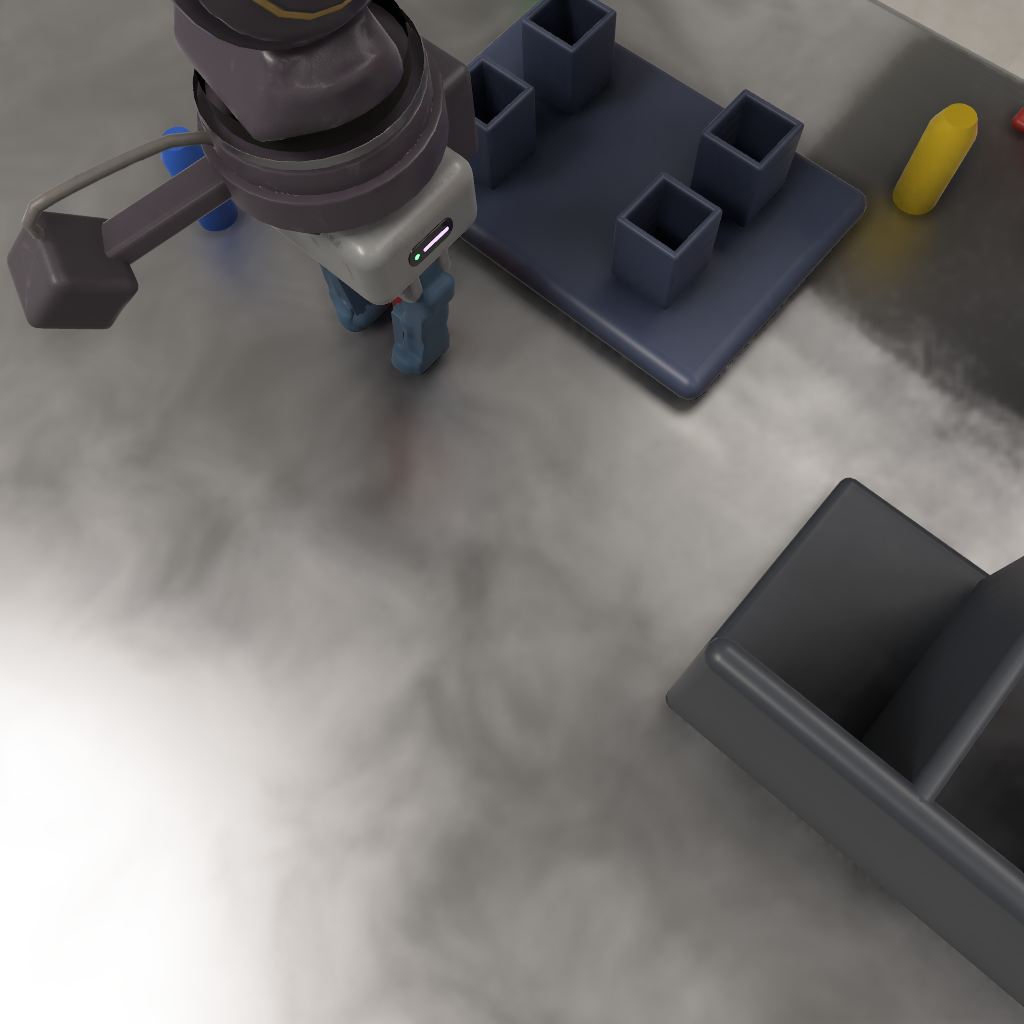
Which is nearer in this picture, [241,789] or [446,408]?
[241,789]

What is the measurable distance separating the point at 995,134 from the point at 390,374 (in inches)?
11.04

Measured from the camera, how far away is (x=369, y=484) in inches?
13.25

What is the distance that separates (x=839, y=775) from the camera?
0.212 metres

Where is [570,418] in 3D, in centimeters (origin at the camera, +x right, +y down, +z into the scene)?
(2.3, -3.7, 34.2)

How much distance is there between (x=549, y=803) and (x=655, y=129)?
27.5 centimetres

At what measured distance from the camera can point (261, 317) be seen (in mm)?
364

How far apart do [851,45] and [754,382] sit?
18.0 cm

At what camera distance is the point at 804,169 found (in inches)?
14.12

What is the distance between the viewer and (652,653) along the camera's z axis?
30.9 cm

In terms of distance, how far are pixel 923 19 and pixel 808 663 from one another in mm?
1614

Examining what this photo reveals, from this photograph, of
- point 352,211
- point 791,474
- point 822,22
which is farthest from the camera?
point 822,22

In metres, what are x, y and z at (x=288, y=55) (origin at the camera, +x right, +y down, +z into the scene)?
(-0.051, -0.104, 0.198)

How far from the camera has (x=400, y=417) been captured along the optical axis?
0.345 m

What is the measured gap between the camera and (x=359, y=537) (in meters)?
0.329

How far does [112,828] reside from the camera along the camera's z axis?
0.299 metres

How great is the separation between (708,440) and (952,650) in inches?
4.52

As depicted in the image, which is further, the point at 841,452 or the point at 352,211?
the point at 841,452

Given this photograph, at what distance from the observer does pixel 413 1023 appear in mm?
274

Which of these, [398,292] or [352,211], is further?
[398,292]

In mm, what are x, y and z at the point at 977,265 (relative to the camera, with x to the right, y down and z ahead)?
(190, -100, 356)

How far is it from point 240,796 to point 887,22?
0.430 m

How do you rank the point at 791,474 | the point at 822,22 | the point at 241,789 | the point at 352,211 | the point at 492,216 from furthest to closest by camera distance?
the point at 822,22
the point at 492,216
the point at 791,474
the point at 241,789
the point at 352,211
